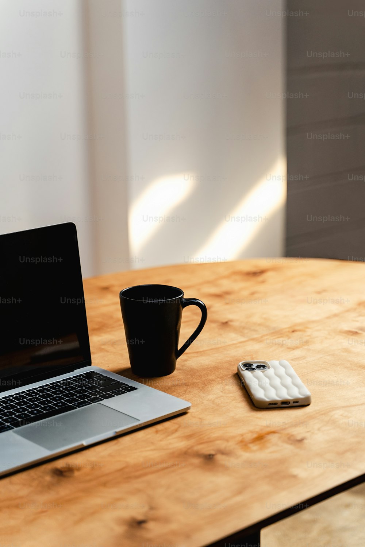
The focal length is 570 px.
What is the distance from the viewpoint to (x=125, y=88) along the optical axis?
252cm

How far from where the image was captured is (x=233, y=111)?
2904 mm

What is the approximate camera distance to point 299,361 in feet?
2.96

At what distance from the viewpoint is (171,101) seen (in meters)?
2.68

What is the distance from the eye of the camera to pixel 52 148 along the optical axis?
254 cm

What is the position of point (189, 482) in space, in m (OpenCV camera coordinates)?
(0.01, 0.21, 0.58)

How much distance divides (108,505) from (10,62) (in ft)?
7.24

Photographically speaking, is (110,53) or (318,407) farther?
(110,53)

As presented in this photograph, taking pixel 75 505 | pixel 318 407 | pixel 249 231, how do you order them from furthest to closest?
pixel 249 231 → pixel 318 407 → pixel 75 505

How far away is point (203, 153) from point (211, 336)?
1.95 m

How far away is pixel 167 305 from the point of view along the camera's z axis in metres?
0.84

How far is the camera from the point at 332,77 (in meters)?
2.82

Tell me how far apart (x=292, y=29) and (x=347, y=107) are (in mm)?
544

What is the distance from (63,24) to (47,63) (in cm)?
19

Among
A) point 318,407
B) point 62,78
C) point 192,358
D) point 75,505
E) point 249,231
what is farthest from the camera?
point 249,231

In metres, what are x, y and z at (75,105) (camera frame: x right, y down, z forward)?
(-0.49, -0.76, 2.58)

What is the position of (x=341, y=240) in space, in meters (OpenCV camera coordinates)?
(0.82, -0.17, 2.94)

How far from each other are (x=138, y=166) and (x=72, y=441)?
209 centimetres

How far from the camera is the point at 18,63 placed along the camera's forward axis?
2.38 meters

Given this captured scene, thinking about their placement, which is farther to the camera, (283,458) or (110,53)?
(110,53)

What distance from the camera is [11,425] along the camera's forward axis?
689 mm

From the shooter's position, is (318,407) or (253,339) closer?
(318,407)

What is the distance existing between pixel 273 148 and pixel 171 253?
2.73ft
